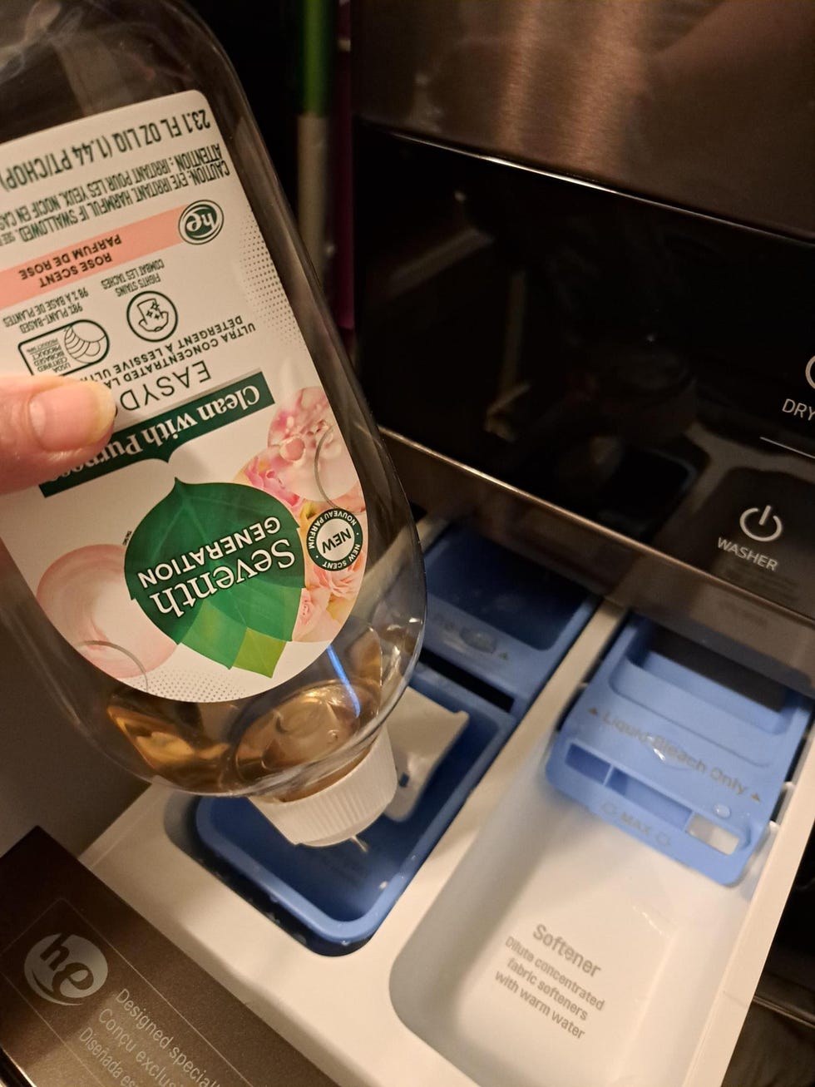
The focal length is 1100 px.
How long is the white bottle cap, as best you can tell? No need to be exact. 4 cm, roughly.
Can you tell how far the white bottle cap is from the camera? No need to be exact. About 33 cm from the camera.
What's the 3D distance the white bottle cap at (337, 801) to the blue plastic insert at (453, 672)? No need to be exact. The distance is about 11 cm.
